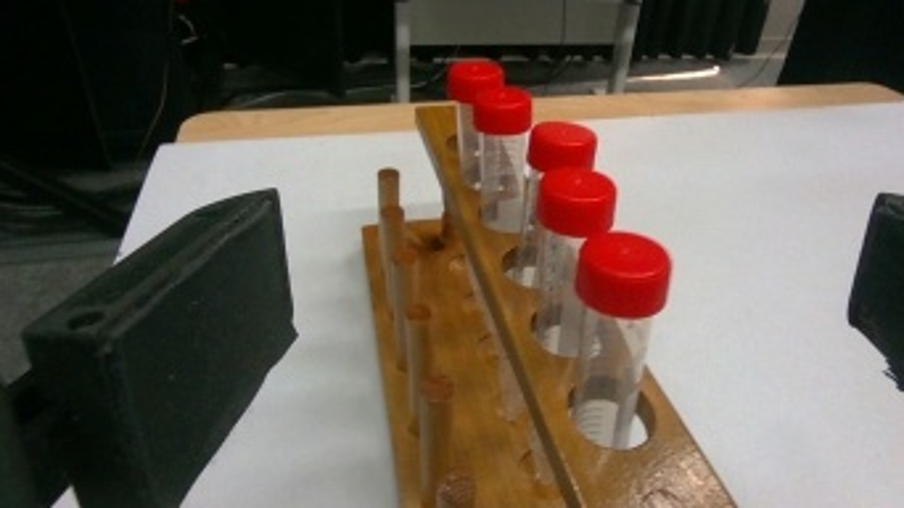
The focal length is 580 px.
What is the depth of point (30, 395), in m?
0.055
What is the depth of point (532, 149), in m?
0.175
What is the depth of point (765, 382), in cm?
27.1
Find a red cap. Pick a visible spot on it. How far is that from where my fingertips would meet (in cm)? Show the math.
Where the fingertips would meet: pixel (564, 229), depth ≈ 11.4 cm
Red cap: pixel (622, 281), depth ≈ 12.1 cm
Forward = object depth - fingertip depth = 12.1 - 11.4 = 0.7 cm
Right of the fingertips ≈ 1.3 cm
Down from the fingertips ≈ 1.2 cm
Distance = sqrt(forward^2 + right^2 + down^2) = sqrt(0.7^2 + 1.3^2 + 1.2^2) = 1.9 cm
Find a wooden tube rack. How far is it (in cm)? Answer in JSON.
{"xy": [656, 474], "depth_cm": 13.4}
